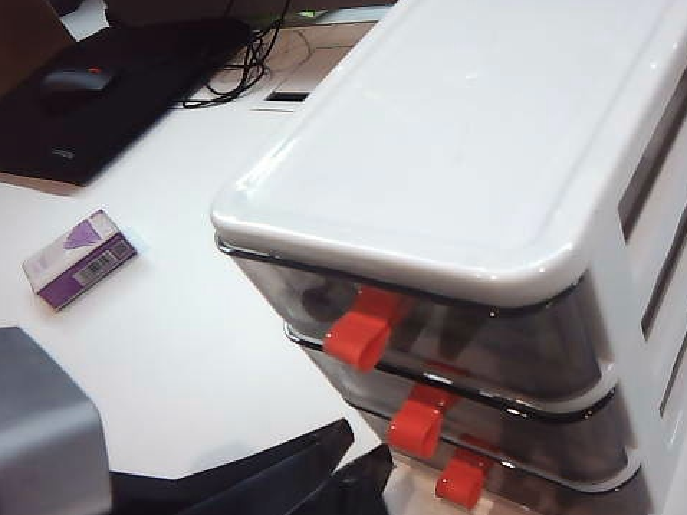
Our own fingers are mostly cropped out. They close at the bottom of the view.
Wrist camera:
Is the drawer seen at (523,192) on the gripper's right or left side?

Right

